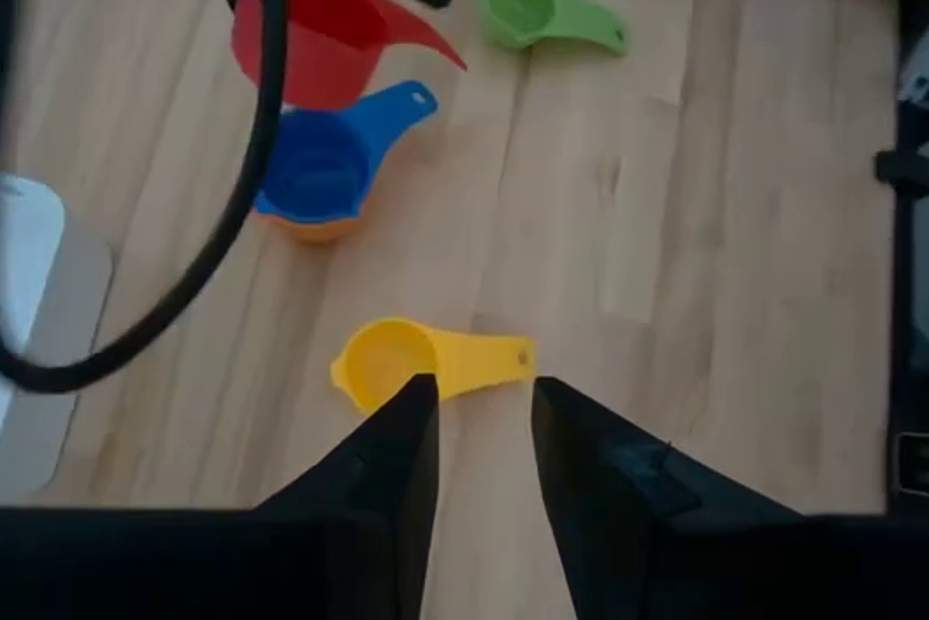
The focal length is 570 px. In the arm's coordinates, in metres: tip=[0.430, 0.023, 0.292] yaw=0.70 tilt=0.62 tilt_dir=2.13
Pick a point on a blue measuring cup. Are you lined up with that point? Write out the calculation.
Blue measuring cup: at (331, 143)
Going straight down, the gripper lands at: (416, 449)
Error right in the image ≈ -0.063 m
Error up in the image ≈ 0.203 m
Image right, in the arm's axes = (cos(yaw), sin(yaw)) = (cos(0.70), sin(0.70)) = (0.765, 0.644)
Image up, in the arm's axes = (-sin(yaw), cos(yaw)) = (-0.644, 0.765)
Move = error right × image right + error up × image up = -0.063 × (0.765, 0.644) + 0.203 × (-0.644, 0.765) = (-0.179, 0.115) m
New position = tip + move = (0.430, 0.023) + (-0.179, 0.115) = (0.251, 0.138) m
Distance to move = √((-0.179)² + 0.115²) = 0.213 m
Lined up (within 0.02 m)? 0.213 ≥ 0.02, so no
